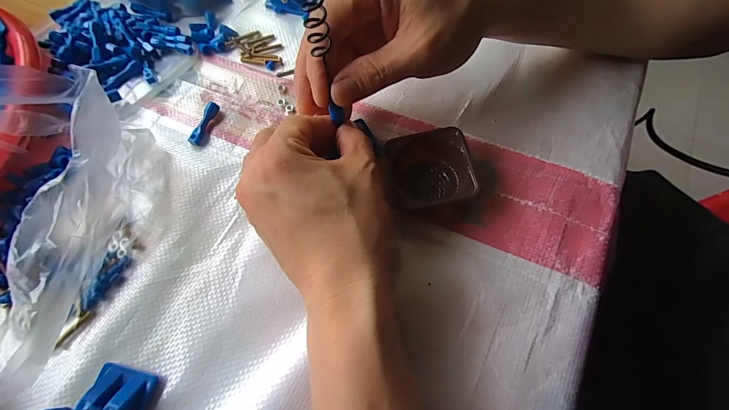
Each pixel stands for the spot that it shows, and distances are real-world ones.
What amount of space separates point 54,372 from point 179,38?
0.899 feet

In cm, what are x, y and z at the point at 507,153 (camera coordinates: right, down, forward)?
(10.3, -3.7, 24.7)

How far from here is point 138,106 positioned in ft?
0.965

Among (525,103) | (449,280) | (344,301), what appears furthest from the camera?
(525,103)

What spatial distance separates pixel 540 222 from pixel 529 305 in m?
0.054

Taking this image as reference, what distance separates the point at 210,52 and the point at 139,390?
27.2 centimetres

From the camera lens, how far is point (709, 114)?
1.146 meters

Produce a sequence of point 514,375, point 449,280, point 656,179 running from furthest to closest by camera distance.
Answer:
point 656,179
point 449,280
point 514,375

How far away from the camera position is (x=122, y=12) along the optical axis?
0.327 m

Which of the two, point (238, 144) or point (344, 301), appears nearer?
point (344, 301)

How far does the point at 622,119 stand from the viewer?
10.01 inches

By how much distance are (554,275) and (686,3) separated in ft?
0.681

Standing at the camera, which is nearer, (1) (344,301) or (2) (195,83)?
(1) (344,301)

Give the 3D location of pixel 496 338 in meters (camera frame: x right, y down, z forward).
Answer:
(0.075, 0.077, 0.197)

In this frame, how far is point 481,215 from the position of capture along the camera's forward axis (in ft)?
0.758

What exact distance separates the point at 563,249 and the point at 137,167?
0.985ft

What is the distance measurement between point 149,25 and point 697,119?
1.579 meters

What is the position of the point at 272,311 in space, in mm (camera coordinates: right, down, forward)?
(-57, 66, 213)

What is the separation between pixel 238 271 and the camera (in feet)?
0.739

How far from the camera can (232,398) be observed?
0.193m

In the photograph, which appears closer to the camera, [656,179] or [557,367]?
[557,367]

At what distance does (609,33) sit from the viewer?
0.817 ft

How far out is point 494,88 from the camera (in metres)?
0.277
